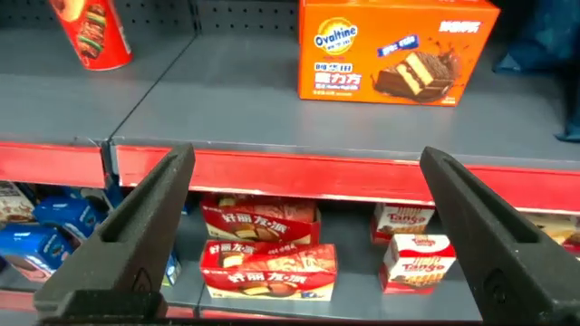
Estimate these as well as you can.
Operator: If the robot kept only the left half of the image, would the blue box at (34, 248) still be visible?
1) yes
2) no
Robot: 1
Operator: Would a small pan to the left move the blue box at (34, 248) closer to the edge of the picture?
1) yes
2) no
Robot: 2
